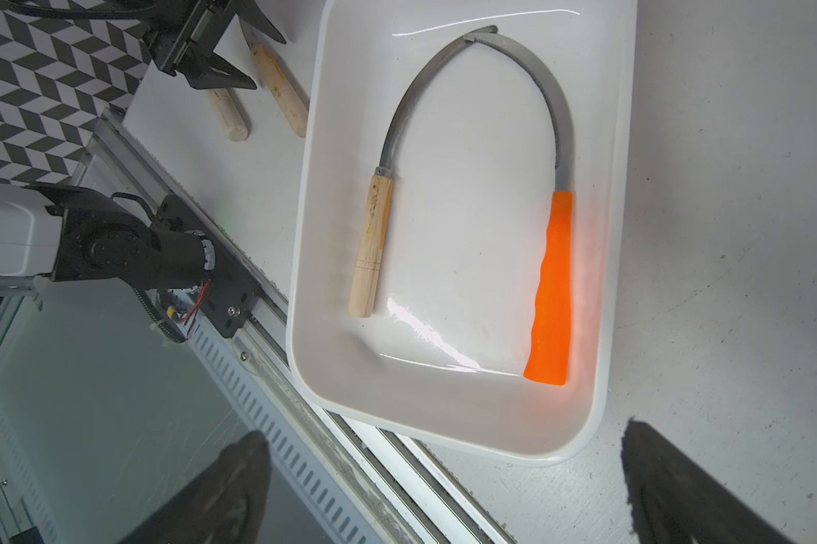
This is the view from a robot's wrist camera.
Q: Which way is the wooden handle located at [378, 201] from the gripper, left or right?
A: left
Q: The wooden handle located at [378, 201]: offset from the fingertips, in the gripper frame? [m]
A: left 0.036 m, down 0.025 m, forward 0.243 m
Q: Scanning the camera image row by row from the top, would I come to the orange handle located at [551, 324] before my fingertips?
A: yes
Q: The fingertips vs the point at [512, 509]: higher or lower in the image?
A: higher
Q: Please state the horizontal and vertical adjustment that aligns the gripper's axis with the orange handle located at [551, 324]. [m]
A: right 0.103 m, down 0.086 m
